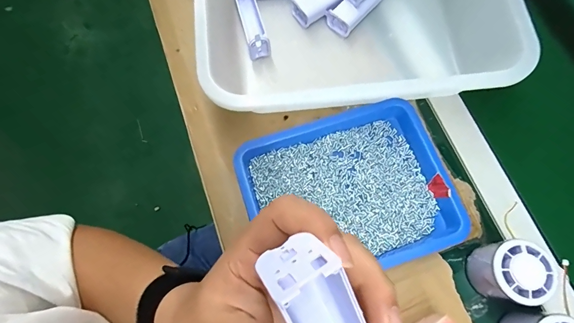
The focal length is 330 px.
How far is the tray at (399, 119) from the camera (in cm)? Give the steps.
Edges: (249, 219), (441, 161)
Actual size ≈ 22.4 cm
Size in pixels = sqrt((441 - 249)^2 + (219 - 161)^2) = 201 px
Depth = focal length * actual size / size in pixels = 330 * 22.4 / 201 = 36.8 cm
